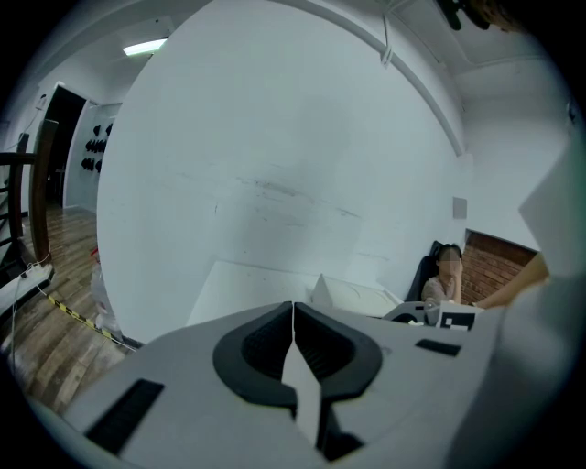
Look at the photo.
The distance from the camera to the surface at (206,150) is 14.0 inches.
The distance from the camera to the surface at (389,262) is 27.9 inches.
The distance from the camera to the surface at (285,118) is 15.3 inches.
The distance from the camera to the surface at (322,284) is 14.9 inches.
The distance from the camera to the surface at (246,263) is 19.1 inches.
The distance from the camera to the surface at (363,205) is 21.8 inches.
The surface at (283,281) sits 18.0 inches from the camera.
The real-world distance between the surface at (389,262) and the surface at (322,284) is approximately 23.0 inches.
